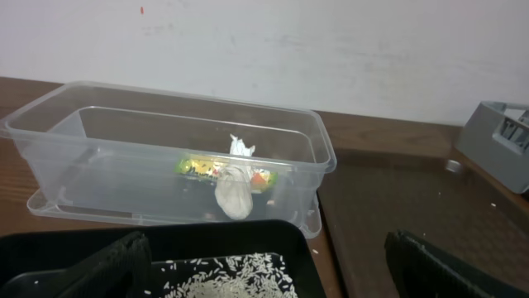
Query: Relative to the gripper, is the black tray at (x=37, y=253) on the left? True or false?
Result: true
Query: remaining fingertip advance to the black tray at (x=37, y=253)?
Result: 9.3 cm
